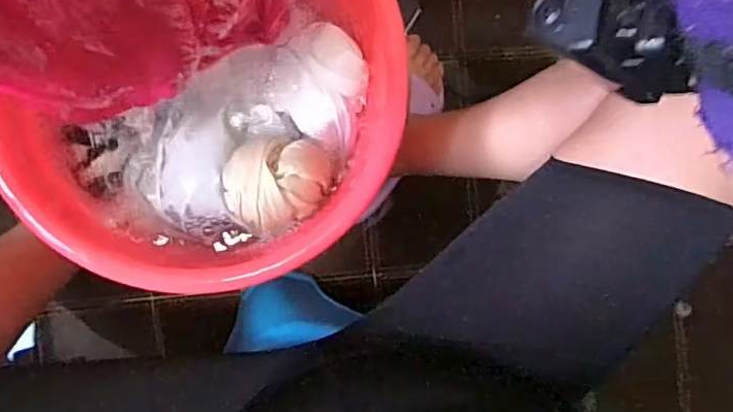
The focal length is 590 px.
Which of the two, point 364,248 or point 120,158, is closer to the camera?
point 120,158

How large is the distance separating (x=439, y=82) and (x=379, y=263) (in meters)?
0.27

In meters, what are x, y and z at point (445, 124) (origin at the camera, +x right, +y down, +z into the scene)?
(0.087, -0.091, 0.651)

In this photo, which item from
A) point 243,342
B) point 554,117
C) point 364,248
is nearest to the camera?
point 554,117

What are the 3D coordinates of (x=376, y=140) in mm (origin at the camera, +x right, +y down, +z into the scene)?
(9, -59, 534)

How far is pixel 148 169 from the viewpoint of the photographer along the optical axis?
0.55 meters

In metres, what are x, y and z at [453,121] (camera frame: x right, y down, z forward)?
(0.095, -0.093, 0.644)

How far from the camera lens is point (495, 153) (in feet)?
1.99

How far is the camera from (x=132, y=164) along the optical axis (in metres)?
0.55

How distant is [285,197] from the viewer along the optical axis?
526 millimetres

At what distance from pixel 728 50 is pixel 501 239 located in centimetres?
37.3

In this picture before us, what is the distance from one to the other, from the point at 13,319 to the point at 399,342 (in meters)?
0.38

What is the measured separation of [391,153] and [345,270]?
0.35 meters

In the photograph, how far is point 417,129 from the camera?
677 mm

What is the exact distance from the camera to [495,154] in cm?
60.7

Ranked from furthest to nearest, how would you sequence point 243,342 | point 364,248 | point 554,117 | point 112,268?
point 364,248 → point 243,342 → point 554,117 → point 112,268

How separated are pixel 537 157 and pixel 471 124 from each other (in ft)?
0.28

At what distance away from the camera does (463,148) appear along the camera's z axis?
25.12 inches

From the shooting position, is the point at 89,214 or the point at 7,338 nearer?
the point at 89,214

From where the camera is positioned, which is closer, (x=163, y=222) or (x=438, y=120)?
(x=163, y=222)

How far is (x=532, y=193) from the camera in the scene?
538 mm

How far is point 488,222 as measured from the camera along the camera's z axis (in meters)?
0.56

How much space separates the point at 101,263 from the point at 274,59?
25.0cm
